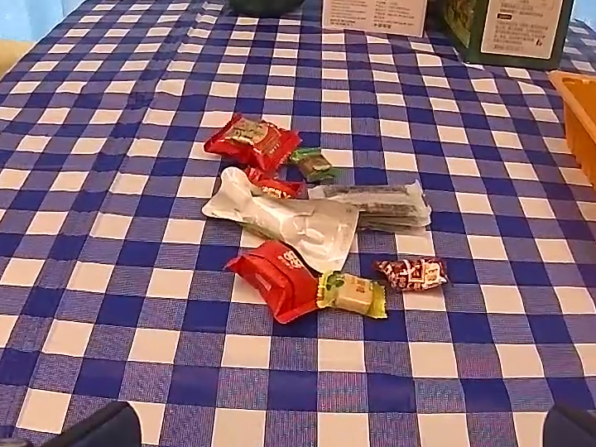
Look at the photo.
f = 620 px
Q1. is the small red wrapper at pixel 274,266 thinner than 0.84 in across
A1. no

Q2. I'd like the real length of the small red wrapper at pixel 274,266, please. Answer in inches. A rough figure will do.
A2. 2 in

